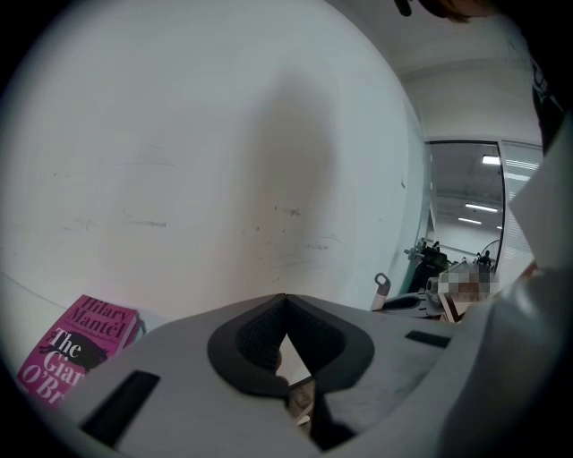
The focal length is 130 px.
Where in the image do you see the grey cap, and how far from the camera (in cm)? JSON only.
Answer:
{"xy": [382, 287], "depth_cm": 20.6}

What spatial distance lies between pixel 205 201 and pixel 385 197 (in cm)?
70.7

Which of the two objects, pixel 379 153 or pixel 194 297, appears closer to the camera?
pixel 194 297

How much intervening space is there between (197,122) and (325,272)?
49.8 centimetres

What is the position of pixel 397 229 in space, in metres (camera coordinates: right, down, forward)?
(0.696, 0.003, 0.715)

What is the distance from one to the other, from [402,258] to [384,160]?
87.6 centimetres

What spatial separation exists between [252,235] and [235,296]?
14.7cm

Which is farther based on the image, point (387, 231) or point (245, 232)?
point (387, 231)

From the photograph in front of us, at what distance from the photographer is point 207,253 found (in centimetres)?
23.5

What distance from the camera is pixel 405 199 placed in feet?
2.403

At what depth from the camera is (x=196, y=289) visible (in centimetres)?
23.3

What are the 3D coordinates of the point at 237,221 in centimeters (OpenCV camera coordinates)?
(-9.5, -1.5, 25.4)

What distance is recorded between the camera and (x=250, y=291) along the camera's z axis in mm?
295

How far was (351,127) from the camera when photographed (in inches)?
14.33

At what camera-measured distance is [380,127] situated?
46.0cm

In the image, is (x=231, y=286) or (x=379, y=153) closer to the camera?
(x=231, y=286)

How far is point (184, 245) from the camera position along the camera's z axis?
21.2 centimetres

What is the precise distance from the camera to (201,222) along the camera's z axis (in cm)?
22.1
